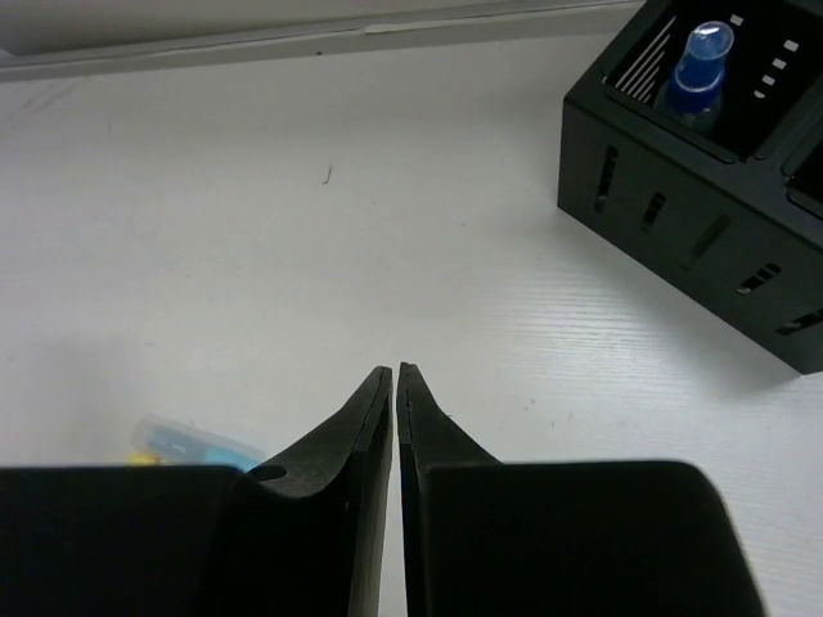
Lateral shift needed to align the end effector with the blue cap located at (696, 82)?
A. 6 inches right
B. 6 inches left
A
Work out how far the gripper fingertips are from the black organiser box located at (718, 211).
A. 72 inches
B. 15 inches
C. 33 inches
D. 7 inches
D
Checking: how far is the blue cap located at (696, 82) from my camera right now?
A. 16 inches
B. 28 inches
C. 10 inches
C
